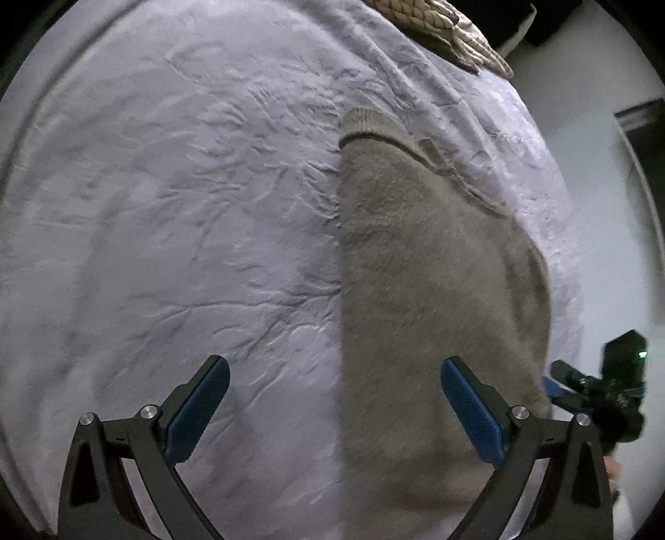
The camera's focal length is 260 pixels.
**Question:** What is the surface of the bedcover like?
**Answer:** Wrinkled, with a raised, embossed-looking pattern

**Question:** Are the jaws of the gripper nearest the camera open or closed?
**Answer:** The jaws are open, with a wide gap between them.

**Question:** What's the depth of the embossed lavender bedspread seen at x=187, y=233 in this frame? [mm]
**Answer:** 122

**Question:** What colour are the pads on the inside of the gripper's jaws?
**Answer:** The pads are blue.

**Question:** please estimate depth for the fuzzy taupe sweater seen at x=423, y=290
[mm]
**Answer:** 143

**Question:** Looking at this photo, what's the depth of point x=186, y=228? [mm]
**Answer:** 122

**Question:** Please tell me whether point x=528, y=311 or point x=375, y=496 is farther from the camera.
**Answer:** point x=528, y=311

